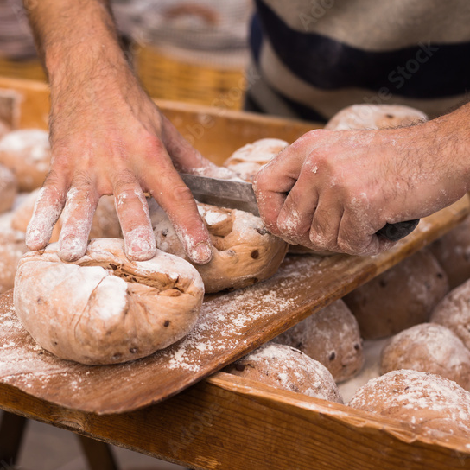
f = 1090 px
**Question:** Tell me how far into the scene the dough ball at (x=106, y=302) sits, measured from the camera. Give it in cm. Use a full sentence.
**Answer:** From where the picture was taken, the dough ball at (x=106, y=302) is about 86.9 cm away.

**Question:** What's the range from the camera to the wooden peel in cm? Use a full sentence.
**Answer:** From the lens, the wooden peel is about 88.9 cm away.

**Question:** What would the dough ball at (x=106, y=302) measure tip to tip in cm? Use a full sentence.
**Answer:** Tip to tip, the dough ball at (x=106, y=302) measures about 15.0 cm.

